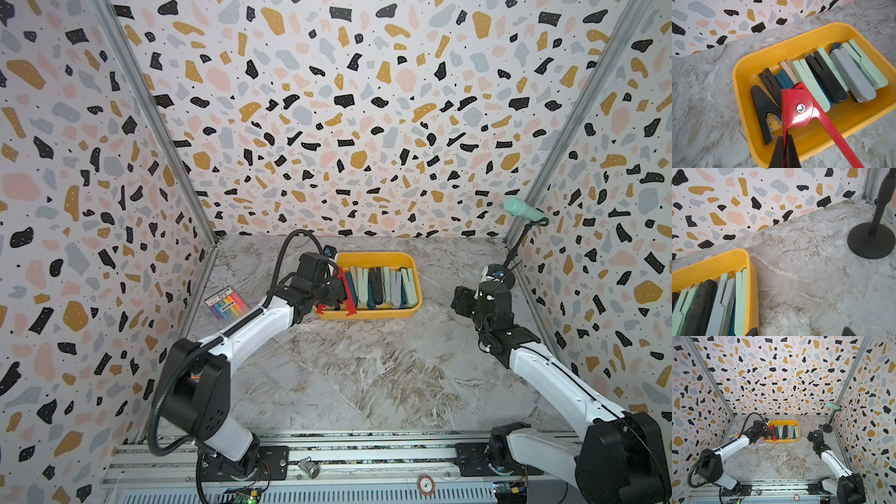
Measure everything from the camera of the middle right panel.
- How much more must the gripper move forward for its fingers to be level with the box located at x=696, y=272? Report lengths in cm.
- 23.1 centimeters
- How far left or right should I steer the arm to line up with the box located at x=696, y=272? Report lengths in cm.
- 29.8 centimeters to the left
